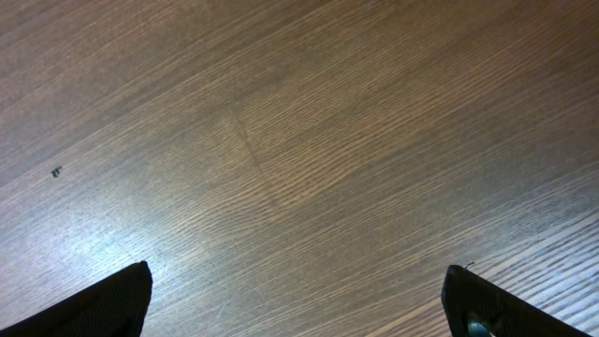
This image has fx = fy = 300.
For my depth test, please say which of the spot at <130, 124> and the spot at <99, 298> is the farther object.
spot at <130, 124>
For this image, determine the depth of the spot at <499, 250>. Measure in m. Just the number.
0.240
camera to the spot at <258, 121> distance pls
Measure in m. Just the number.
0.266
